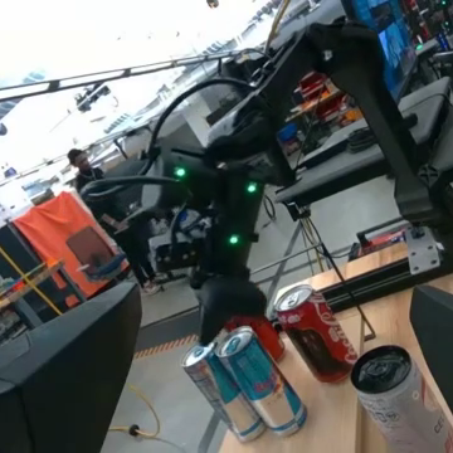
Input: Under the convention that brightness falls off with distance from the lens in a depth image, which object shows up more brightly, the white can at [394, 394] or the red can at [318, 339]?
Output: the white can
Input: If the wrist rolled 180 degrees so the camera is upside down, would the red can at [318, 339] show up to the right or left of the white can at [394, 394]?
Output: right
Input: To bring the camera into contact with one of the white can at [394, 394] or the blue can at [201, 364], which needs less travel?
Output: the white can
Input: Nudge the blue can at [201, 364] a little leftward in the picture: are the red can at [318, 339] and the blue can at [201, 364] then further apart or closer together?
Output: further apart
Input: To move the view from the blue can at [201, 364] over to the white can at [394, 394], should the camera pan right or left?
Output: right
